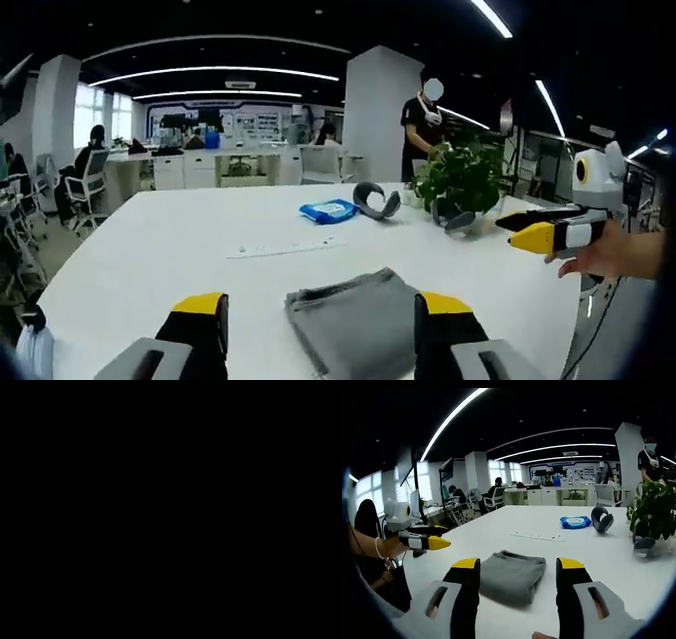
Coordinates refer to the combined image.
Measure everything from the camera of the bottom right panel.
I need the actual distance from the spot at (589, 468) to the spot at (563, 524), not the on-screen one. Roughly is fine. about 6.1 m
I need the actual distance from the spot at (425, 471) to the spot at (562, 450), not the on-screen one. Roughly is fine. about 6.8 m
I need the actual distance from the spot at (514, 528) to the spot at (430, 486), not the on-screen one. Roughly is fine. about 4.6 m
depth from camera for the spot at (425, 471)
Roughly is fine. about 3.2 m
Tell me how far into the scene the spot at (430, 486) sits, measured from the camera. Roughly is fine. about 3.5 m
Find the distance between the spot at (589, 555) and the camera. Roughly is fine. about 0.3 m
